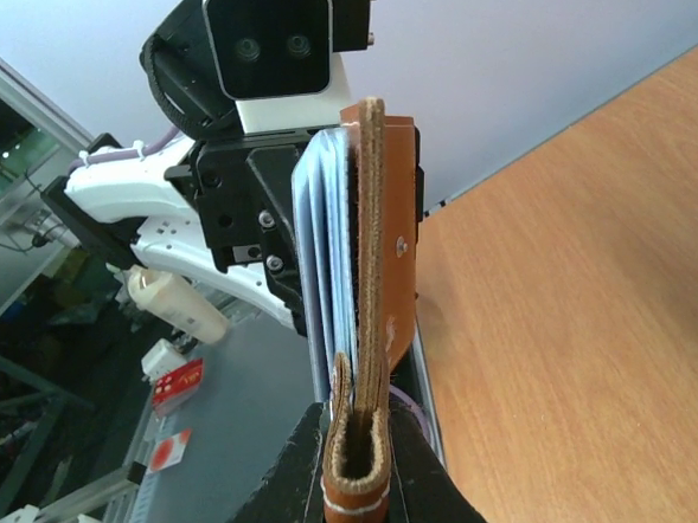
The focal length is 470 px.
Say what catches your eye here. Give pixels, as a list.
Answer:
- card holder (383,218)

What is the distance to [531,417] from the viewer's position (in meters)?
0.395

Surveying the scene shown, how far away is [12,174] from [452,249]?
0.756 metres

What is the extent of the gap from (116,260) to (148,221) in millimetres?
56

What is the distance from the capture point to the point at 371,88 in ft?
2.149

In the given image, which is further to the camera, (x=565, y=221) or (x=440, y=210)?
(x=440, y=210)

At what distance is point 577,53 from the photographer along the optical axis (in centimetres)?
63.1

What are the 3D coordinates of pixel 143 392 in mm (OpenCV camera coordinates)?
(-1371, 877, 3115)

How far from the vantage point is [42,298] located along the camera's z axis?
427.9 cm

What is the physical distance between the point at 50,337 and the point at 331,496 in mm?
4847

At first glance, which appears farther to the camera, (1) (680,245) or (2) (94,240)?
(2) (94,240)

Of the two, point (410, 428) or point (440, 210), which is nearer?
point (410, 428)

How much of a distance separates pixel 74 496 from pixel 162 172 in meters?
0.704

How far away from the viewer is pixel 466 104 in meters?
0.673

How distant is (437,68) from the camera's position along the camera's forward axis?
2.098 feet

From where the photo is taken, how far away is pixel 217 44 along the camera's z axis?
161mm

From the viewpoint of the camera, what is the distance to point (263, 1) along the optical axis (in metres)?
0.151

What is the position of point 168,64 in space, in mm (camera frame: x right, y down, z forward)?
(-93, -102, 241)
